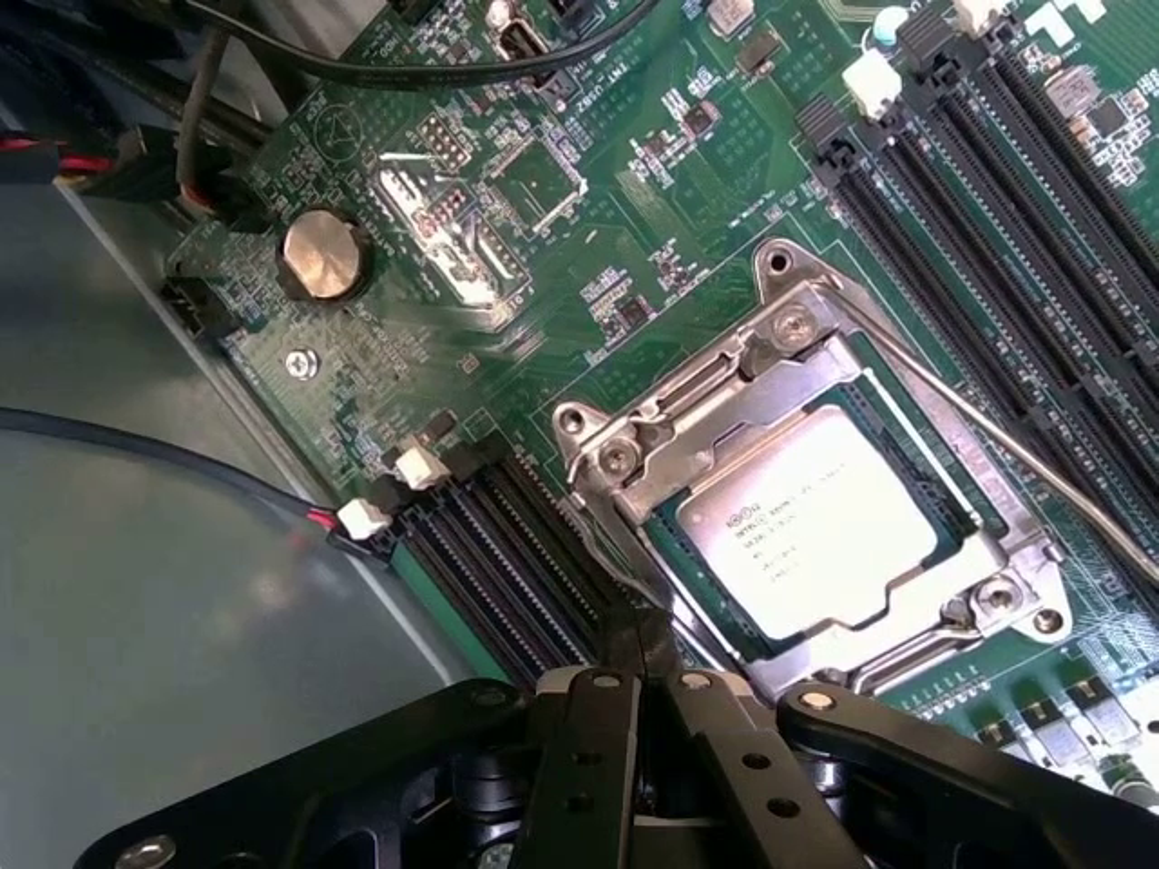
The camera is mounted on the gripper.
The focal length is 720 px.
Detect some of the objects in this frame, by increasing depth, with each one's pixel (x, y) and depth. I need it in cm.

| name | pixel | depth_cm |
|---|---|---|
| silver screw | [819, 701] | 10.3 |
| black cable | [471, 75] | 13.0 |
| black memory slot | [1112, 232] | 13.0 |
| black memory slot | [978, 259] | 13.7 |
| black memory slot | [908, 263] | 13.9 |
| black cable | [209, 60] | 13.9 |
| silver screw | [794, 328] | 14.4 |
| silver screw | [1047, 621] | 15.1 |
| green motherboard | [620, 205] | 15.3 |
| black cable | [187, 462] | 15.4 |
| silver screw | [620, 457] | 15.9 |
| black memory slot | [536, 576] | 17.3 |
| black memory slot | [493, 567] | 17.4 |
| black cable | [84, 46] | 17.4 |
| black memory slot | [478, 611] | 17.8 |
| silver screw | [301, 364] | 17.8 |

